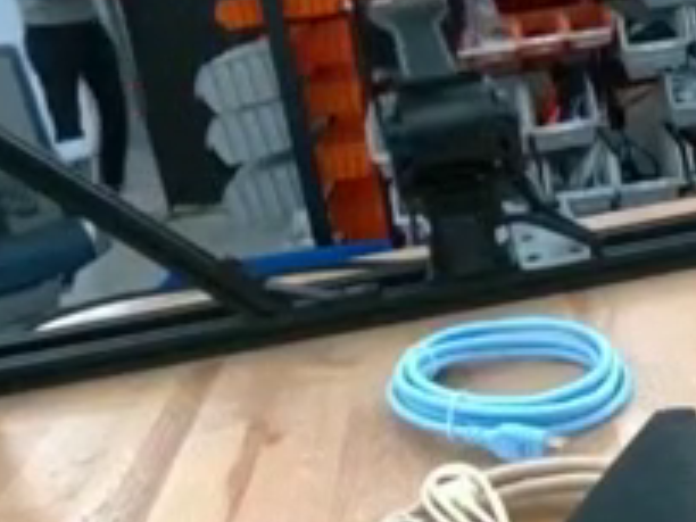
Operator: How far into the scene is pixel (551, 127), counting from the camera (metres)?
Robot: ~2.39 m
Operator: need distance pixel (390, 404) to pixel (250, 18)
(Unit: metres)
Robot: ~2.39 m
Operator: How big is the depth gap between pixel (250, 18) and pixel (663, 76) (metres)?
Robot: ~0.61 m
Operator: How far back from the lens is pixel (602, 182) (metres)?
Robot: ~2.39 m
